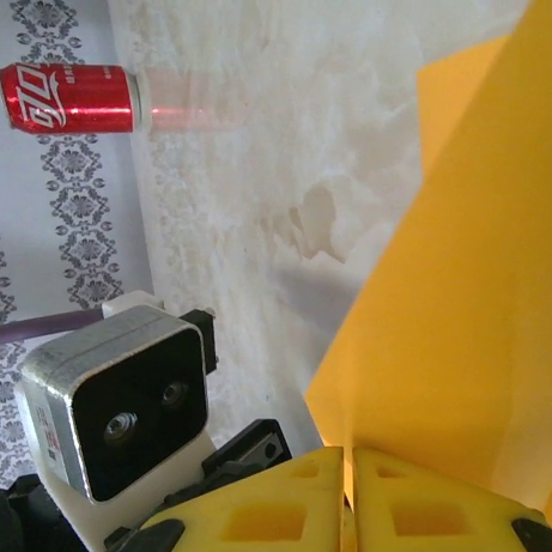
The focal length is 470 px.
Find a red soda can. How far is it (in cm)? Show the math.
Position in the image: (52, 98)
Edges: (69, 65), (69, 133)
Apparent span = 133 - 65 = 68 px
Actual span ≈ 6.2 cm
Depth = focal length × actual span / apparent span = 470 × 6.2 / 68 = 42.9 cm
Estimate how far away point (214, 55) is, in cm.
24.3
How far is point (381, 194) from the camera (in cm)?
13.4
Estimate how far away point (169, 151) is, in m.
0.39
